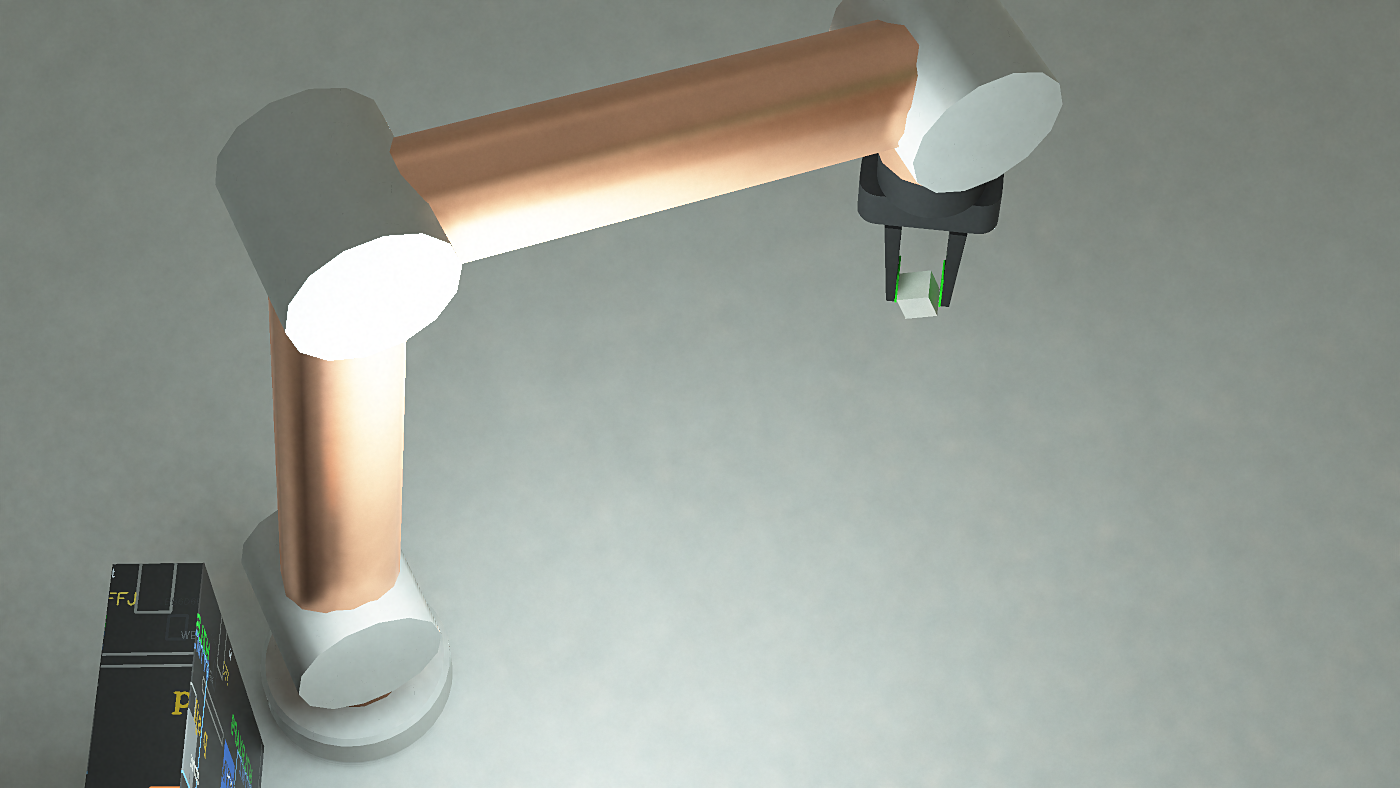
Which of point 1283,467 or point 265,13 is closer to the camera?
point 1283,467

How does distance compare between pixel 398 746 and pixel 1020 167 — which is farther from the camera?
pixel 1020 167

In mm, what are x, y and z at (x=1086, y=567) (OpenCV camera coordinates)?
(296, 133, 1926)

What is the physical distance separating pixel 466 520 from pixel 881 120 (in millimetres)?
573

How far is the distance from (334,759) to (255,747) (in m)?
0.061

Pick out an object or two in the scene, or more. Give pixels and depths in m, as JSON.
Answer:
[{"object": "cube", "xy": [918, 294], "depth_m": 1.779}]

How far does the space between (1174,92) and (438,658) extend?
32.64 inches

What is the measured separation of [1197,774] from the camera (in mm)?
1833

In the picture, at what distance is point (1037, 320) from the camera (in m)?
2.050

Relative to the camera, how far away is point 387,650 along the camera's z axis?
1.732 m

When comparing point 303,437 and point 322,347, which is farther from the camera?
point 303,437

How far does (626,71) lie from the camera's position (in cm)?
219.1

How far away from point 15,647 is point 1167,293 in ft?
3.132

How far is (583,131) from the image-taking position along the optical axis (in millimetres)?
1450

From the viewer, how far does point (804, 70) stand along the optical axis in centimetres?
150.7

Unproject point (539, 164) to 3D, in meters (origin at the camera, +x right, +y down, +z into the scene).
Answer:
(-0.092, -0.131, 1.436)

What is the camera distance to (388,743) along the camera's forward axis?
1.816 metres

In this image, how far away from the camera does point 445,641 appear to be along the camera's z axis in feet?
6.072
